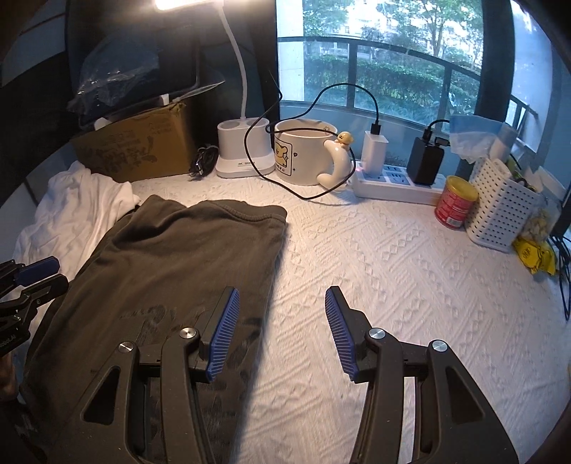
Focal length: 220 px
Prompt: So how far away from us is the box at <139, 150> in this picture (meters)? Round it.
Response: 0.31m

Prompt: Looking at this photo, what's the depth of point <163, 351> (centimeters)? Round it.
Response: 6cm

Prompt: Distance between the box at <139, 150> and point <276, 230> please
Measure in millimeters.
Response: 291mm

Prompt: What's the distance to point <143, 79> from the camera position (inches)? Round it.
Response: 9in

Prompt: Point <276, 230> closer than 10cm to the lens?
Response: no

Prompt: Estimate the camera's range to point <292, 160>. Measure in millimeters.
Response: 304mm

